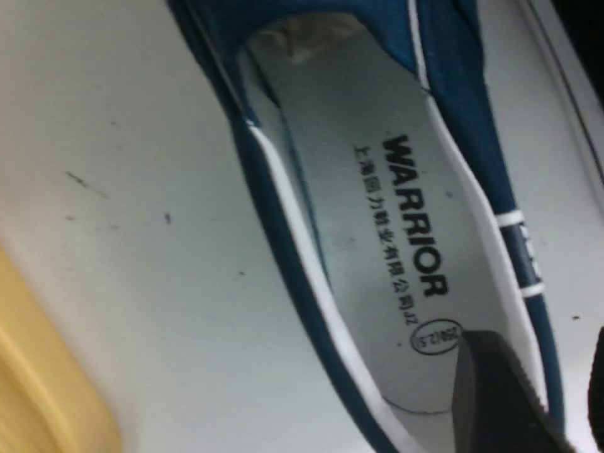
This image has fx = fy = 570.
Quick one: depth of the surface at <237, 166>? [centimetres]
19.3 cm
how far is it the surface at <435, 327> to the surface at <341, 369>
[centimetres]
4.9 cm
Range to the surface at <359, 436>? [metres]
0.205 m
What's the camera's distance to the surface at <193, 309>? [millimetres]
199 mm
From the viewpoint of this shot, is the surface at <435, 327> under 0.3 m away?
Yes
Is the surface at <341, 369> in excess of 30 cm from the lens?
No
